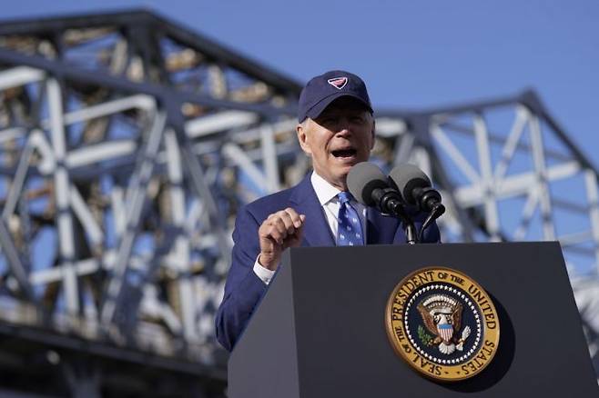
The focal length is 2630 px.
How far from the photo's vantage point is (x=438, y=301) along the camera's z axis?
795 cm

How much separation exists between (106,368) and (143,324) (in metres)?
7.33

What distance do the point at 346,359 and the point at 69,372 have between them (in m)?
62.2

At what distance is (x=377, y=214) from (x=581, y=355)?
206cm

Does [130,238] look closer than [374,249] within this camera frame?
No

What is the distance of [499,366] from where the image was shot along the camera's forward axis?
7.92 m

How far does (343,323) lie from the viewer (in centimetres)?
781

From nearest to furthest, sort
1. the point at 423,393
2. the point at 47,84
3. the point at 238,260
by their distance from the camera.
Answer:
the point at 423,393 < the point at 238,260 < the point at 47,84

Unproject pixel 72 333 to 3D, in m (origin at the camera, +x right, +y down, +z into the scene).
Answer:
(-5.92, 3.53, 68.56)

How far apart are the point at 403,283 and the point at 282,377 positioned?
461mm

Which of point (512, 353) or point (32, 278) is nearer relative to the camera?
point (512, 353)

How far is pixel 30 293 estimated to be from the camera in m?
67.0

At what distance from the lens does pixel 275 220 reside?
8758mm

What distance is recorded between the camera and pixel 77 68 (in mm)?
69562

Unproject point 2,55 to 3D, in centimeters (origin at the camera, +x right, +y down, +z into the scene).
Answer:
(-732, -353, 6475)

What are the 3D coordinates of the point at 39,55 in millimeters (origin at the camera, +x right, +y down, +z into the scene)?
(-7242, -3995, 73250)

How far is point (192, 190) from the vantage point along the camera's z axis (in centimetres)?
7937

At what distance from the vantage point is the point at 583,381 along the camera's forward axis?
8.10m

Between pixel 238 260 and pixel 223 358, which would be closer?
pixel 238 260

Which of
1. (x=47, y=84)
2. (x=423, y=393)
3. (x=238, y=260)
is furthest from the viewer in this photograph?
(x=47, y=84)

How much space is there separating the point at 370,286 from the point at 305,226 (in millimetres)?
2116

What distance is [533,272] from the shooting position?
27.1 feet

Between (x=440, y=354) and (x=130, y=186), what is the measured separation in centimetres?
6744
